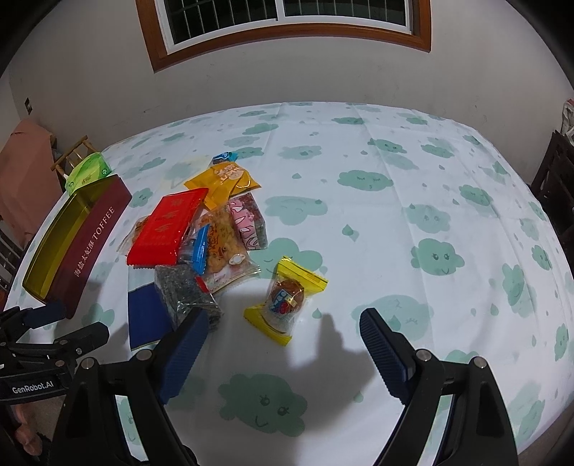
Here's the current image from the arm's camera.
Operator: What's the camera depth reading for the surface at (274,151)? Give it in cm. Leave out the unit.
Robot: 32.3
Operator: Looking at this photo, what's the depth of the yellow packet at pixel (285,299)? Give it in cm. Leave out the unit.
Robot: 15.3
Operator: How far off is the surface at (419,360) from whoever took this picture? Give it in cm. Leave out the unit.
Robot: 6.4
Operator: The surface at (459,167) is how far from the camera? Give it in cm. Leave out the unit.
Robot: 26.9
Operator: What's the as-the-crow-flies distance from the yellow packet at pixel (285,299) to the surface at (459,167)? Give it in cm. Leave out the unit.
Robot: 36.7
Operator: Camera-to-surface at (248,342) range? Give it in cm. Leave out the unit.
Robot: 15.9
